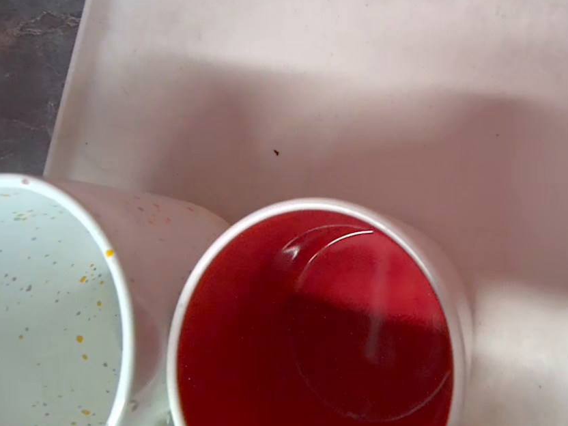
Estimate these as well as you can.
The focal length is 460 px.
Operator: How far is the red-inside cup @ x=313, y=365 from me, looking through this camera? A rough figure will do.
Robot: 200 millimeters
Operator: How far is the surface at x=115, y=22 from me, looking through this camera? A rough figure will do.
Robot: 265 millimeters
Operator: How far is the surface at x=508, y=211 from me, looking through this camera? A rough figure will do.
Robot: 176 millimeters
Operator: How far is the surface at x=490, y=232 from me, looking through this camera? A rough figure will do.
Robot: 179 millimeters
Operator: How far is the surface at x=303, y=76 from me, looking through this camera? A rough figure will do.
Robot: 219 millimeters
